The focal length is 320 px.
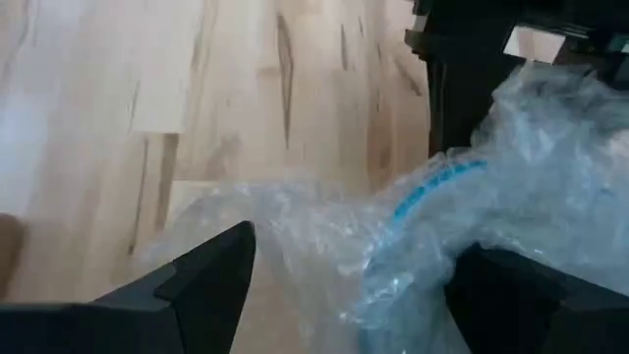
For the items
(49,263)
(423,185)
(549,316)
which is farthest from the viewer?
(49,263)

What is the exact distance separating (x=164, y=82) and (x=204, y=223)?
0.09 m

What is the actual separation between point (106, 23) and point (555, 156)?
9.56 inches

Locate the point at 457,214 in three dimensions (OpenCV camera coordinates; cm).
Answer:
(3.7, 0.9, 8.4)

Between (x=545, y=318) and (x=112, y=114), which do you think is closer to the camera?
(x=545, y=318)

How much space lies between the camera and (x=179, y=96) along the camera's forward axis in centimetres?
18.2

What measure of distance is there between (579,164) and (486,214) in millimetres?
29

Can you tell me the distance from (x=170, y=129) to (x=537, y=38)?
213 millimetres

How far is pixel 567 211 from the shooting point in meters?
0.08

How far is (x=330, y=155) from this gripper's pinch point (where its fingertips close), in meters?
0.07

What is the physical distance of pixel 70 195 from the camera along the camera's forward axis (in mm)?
172

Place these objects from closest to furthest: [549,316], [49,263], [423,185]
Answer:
[549,316], [423,185], [49,263]

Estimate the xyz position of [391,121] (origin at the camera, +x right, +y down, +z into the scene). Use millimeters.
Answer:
(40, -32, 171)

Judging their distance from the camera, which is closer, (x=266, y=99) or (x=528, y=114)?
(x=528, y=114)

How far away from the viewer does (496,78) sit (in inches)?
3.65

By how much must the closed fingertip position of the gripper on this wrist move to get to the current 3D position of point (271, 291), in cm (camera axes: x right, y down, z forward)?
(-3.2, 3.6, 4.7)

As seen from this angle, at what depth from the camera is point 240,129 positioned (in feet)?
0.57

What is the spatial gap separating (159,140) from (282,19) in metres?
0.10

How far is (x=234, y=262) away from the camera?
0.09m

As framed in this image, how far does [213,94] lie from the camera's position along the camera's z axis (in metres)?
0.18

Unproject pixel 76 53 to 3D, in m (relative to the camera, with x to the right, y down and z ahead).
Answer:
(-0.147, -0.077, 0.192)

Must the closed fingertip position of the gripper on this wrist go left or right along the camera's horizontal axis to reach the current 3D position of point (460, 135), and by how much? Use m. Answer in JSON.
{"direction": "right", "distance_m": 0.036}

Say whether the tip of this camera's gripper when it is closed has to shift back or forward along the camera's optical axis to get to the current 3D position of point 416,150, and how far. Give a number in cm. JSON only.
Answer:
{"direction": "forward", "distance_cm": 5.7}

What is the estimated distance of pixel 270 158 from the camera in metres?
0.17

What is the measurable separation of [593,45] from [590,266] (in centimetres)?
6.9

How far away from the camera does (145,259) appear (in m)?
0.16
